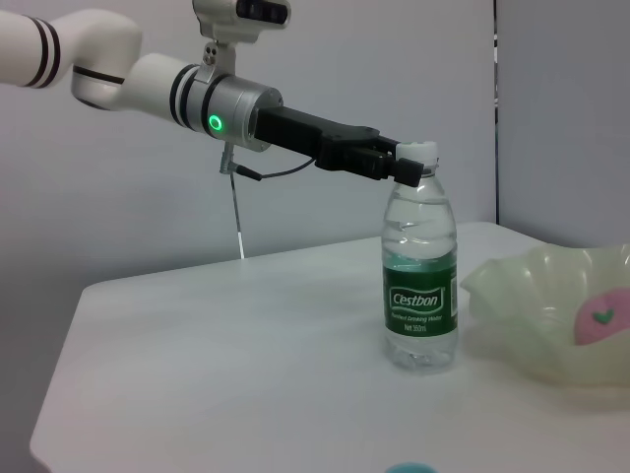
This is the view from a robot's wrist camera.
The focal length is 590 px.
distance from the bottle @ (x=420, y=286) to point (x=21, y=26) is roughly 36 cm
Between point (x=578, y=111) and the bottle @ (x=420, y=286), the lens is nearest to the bottle @ (x=420, y=286).
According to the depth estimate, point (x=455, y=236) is 47 cm from the camera.
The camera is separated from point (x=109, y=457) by 41 cm.
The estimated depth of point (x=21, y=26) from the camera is 45 cm.
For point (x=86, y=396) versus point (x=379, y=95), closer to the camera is point (x=86, y=396).
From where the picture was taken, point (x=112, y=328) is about 64 cm away.
